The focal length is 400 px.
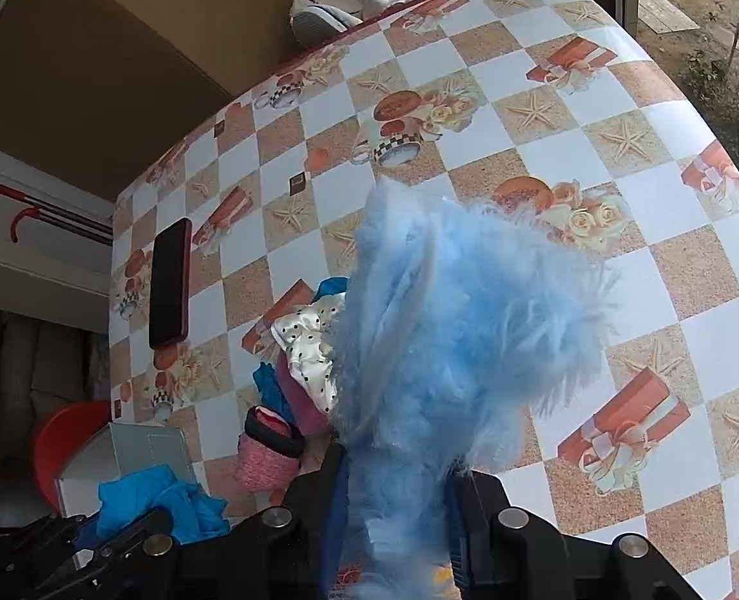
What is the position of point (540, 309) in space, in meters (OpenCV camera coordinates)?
(0.038, 0.002, 0.083)

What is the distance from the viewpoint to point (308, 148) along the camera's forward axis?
1.390 feet

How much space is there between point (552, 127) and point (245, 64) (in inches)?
24.74

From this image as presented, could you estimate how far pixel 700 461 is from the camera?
0.192 m

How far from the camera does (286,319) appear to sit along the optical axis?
27.7 cm

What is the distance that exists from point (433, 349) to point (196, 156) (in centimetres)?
55.7

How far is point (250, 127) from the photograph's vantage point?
0.480m

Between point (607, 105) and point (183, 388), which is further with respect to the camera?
point (183, 388)

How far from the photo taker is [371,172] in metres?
0.377

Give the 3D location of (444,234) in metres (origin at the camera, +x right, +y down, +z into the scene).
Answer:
(0.017, -0.015, 0.087)

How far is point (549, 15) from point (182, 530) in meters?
0.580

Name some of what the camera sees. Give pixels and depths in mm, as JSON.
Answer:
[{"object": "fluffy light-blue scrunchie", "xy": [456, 338], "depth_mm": 84}]

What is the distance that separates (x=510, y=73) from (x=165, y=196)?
492 millimetres

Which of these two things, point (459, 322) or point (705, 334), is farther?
point (705, 334)

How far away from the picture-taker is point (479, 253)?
8.6 centimetres

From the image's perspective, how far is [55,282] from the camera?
89.6 cm

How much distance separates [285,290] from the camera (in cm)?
38.2

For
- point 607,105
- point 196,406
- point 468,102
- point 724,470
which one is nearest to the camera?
point 724,470
